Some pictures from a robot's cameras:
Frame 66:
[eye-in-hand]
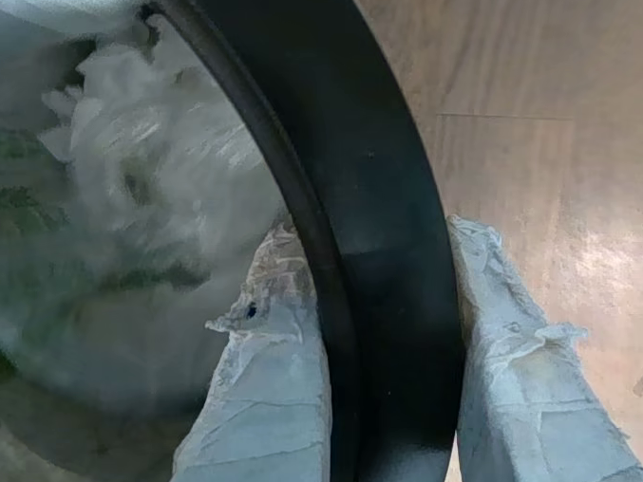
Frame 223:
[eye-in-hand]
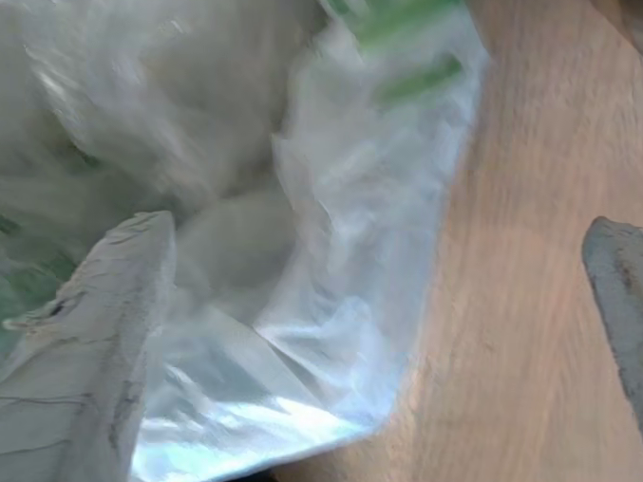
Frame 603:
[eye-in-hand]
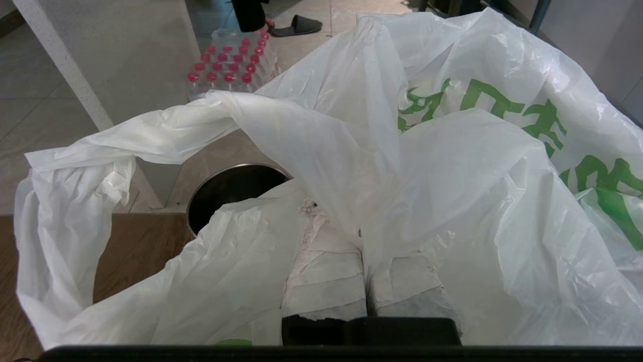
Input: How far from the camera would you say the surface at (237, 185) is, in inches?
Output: Roughly 26.3 inches.
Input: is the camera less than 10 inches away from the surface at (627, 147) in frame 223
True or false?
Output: False.
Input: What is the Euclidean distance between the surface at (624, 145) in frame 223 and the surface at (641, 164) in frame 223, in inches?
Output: About 0.9 inches.
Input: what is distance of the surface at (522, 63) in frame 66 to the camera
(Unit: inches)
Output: The surface at (522, 63) in frame 66 sits about 22.1 inches away.
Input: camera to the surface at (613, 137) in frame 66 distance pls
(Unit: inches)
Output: It's roughly 22.6 inches from the lens.
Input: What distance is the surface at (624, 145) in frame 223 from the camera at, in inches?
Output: 17.8 inches, roughly.
